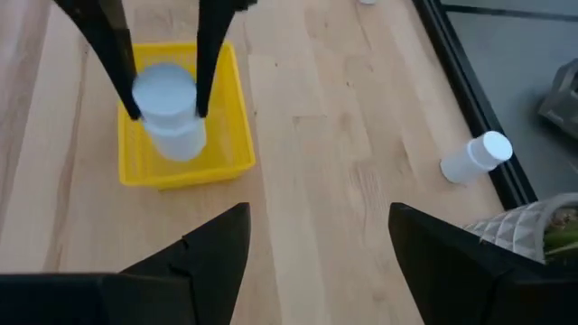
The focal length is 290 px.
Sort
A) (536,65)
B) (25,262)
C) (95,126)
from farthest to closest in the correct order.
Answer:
(536,65), (95,126), (25,262)

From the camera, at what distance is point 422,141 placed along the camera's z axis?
0.386 m

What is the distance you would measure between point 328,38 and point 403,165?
215 mm

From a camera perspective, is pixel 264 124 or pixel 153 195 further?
pixel 264 124

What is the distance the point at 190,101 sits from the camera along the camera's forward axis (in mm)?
170

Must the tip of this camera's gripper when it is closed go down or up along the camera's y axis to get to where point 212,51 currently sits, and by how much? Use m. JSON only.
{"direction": "up", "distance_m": 0.081}

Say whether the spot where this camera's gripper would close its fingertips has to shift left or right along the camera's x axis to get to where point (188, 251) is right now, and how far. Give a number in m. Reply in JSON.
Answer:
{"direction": "left", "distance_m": 0.034}

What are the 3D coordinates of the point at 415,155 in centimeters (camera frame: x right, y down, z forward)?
(16.2, -1.1, 37.5)

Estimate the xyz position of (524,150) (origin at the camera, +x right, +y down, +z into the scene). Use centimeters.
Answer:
(127.0, -7.4, 156.9)

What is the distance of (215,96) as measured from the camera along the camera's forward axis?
0.348 meters

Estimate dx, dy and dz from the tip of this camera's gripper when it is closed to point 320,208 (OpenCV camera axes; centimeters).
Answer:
(2.3, 3.0, 21.2)

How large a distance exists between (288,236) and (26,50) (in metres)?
0.360

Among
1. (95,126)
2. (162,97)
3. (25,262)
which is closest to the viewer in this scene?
(162,97)

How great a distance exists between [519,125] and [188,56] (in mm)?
1938

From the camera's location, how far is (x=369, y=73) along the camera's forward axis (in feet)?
1.367

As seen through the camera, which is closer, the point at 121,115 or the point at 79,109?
the point at 121,115

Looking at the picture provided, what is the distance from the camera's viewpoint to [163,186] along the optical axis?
26.0 centimetres

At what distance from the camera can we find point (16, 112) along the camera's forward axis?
298 mm

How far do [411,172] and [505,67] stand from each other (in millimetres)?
2006

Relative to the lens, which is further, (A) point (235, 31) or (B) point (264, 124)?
(A) point (235, 31)

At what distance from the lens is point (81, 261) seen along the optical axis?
257 millimetres

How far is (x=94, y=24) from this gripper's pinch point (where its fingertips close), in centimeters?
14.1

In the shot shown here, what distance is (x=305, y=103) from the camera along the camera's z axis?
37.5cm

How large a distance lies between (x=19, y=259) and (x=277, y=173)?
0.243 metres

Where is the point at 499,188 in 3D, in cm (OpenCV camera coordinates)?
(27.0, 3.1, 37.3)

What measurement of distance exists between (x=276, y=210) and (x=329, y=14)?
32.2cm

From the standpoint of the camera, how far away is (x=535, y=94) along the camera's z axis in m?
1.780
